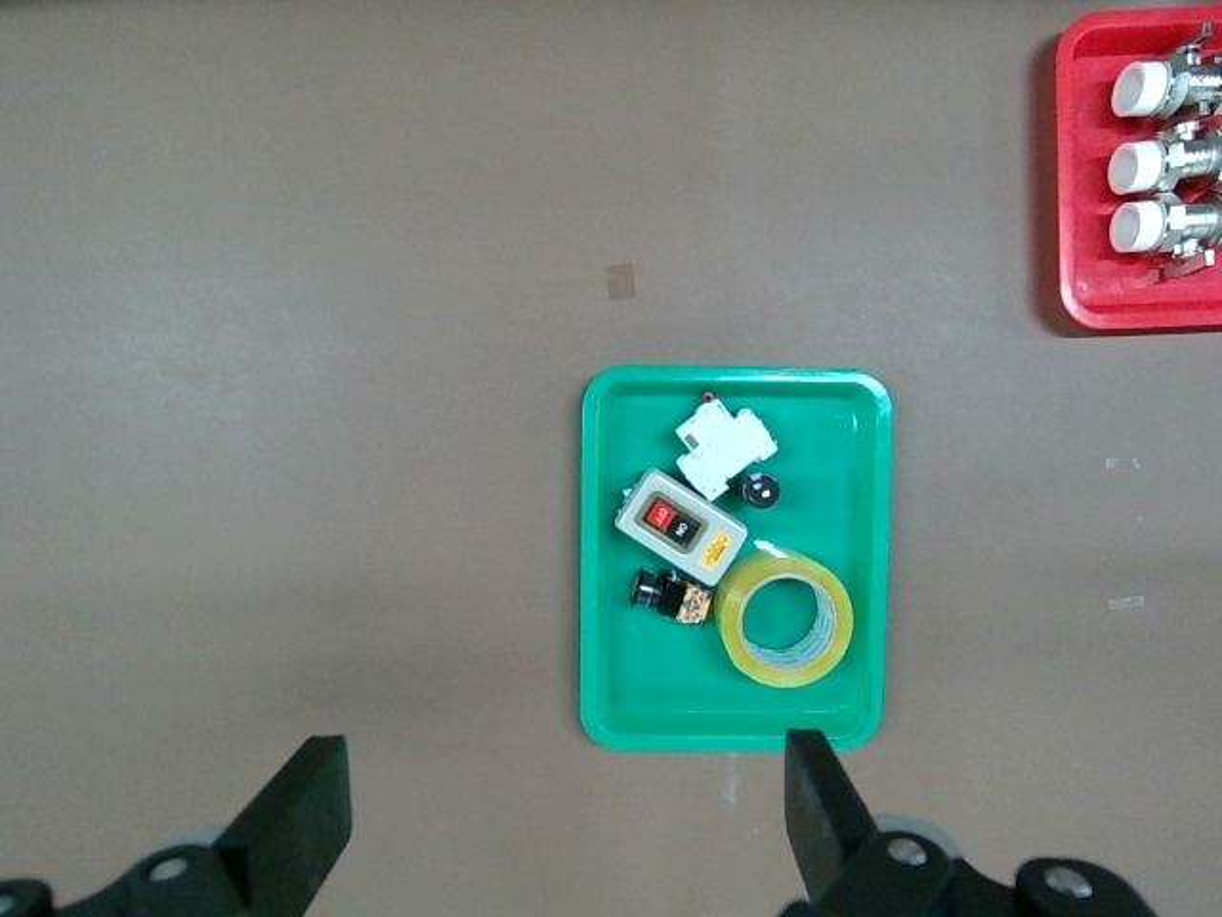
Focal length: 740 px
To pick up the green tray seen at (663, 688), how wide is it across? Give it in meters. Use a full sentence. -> The real-world width of the green tray seen at (663, 688) is close to 0.264 m.
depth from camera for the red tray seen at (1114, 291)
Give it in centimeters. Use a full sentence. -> Relative to the camera, the red tray seen at (1114, 291) sits at a depth of 64.6 cm.
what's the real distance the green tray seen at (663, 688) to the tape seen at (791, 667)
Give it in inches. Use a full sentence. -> The real-world distance between the green tray seen at (663, 688) and the tape seen at (791, 667) is approximately 4.6 in.
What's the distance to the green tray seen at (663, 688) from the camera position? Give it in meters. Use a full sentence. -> Relative to the camera, the green tray seen at (663, 688) sits at a depth of 0.663 m.
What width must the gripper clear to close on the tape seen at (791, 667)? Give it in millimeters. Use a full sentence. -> The real width of the tape seen at (791, 667) is roughly 117 mm.
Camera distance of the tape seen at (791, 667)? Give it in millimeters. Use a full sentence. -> In camera coordinates, the tape seen at (791, 667) has a depth of 622 mm.
